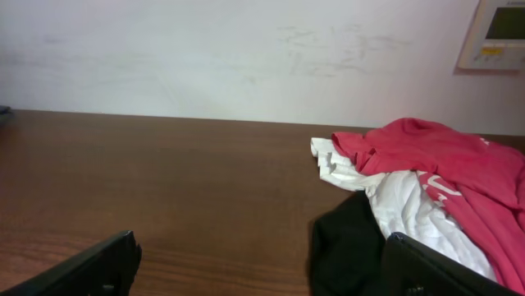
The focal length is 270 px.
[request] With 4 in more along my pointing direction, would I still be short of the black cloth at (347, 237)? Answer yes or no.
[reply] Yes
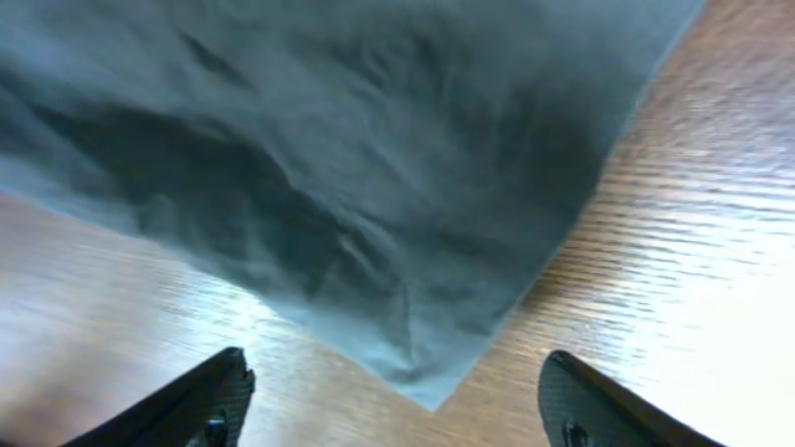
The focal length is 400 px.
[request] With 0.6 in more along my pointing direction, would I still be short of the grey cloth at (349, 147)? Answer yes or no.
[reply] Yes
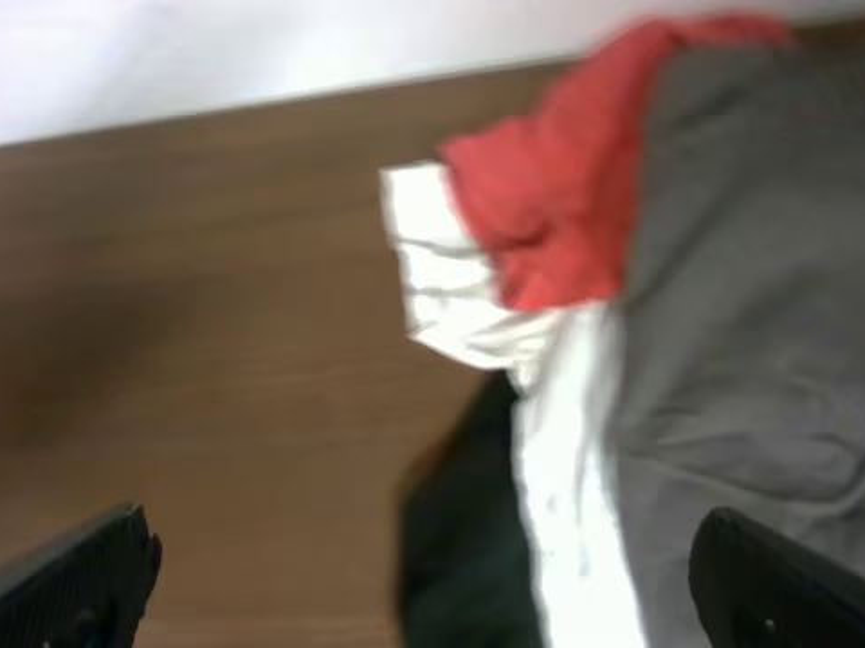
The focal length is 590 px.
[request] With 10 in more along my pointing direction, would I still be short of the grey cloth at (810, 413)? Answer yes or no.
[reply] No
